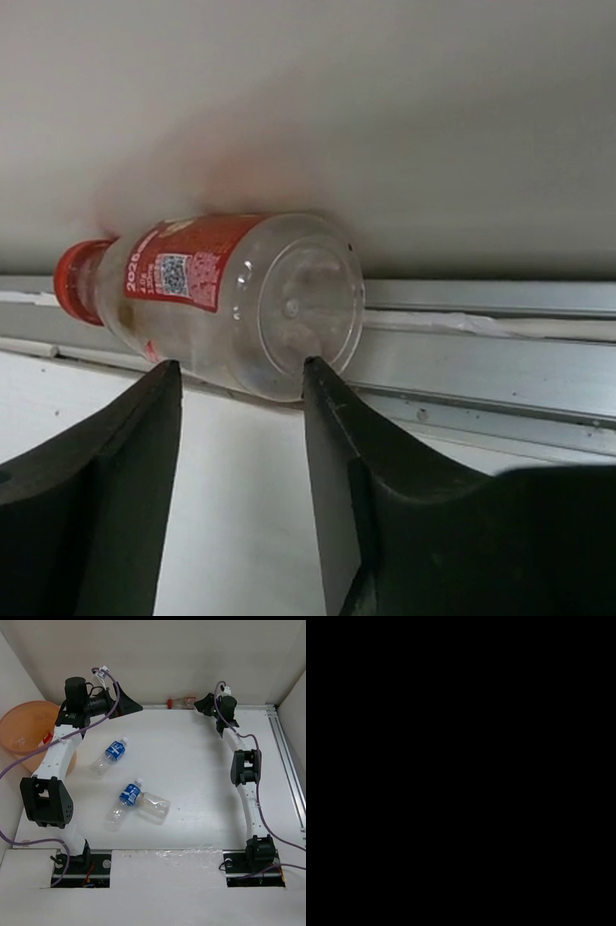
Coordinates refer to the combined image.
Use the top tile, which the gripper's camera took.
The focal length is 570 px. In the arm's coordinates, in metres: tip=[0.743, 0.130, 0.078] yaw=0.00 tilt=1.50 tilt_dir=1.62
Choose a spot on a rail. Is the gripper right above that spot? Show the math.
Rail: at (516, 353)
Going straight down, the gripper lands at: (281, 397)
Error right in the image ≈ 0.062 m
Error up in the image ≈ 0.008 m
Image right, in the arm's axes = (cos(yaw), sin(yaw)) = (cos(0.00), sin(0.00)) = (1.000, 0.000)
Image up, in the arm's axes = (-sin(yaw), cos(yaw)) = (0.000, 1.000)
Move = error right · image right + error up · image up = 0.062 · (1.000, 0.000) + 0.008 · (0.000, 1.000) = (0.062, 0.008) m
Goal = tip + move = (0.743, 0.130) + (0.062, 0.008) = (0.805, 0.138) m
Length of the move = √(0.062² + 0.008²) = 0.063 m
Lined up (within 0.02 m)? 0.063 ≥ 0.02, so no
